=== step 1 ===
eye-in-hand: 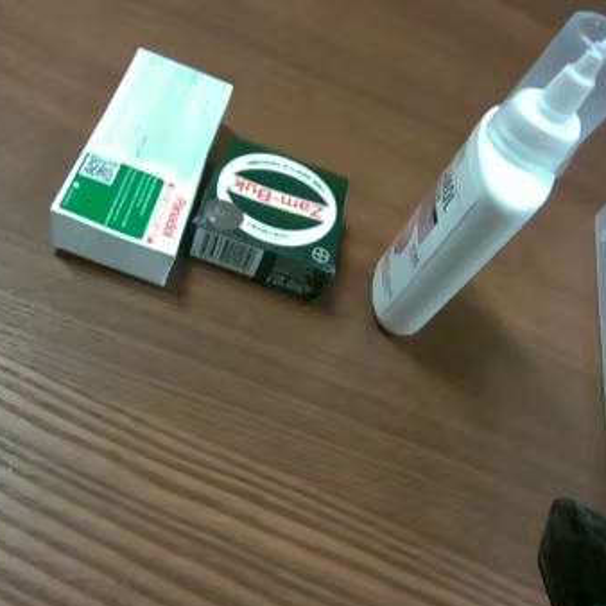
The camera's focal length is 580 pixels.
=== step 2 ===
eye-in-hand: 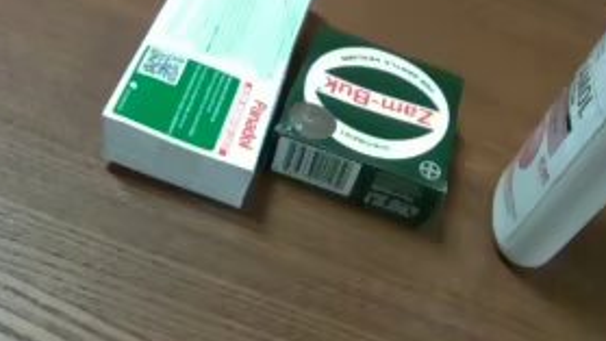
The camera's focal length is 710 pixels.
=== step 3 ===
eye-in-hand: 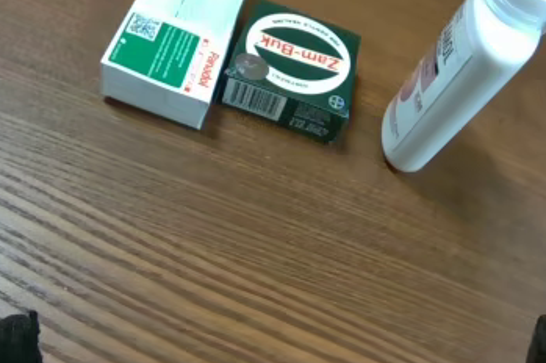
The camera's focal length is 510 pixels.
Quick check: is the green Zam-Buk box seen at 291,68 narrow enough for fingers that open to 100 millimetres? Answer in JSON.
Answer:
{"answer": true}
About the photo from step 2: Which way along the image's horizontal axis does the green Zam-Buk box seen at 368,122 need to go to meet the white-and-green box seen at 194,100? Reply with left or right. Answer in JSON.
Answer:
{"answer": "left"}
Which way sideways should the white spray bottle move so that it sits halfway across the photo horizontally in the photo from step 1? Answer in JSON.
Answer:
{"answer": "left"}
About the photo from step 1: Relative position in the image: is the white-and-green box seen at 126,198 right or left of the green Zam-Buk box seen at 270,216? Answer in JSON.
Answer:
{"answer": "left"}
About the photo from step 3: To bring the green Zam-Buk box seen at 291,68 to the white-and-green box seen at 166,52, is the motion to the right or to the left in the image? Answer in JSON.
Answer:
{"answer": "left"}
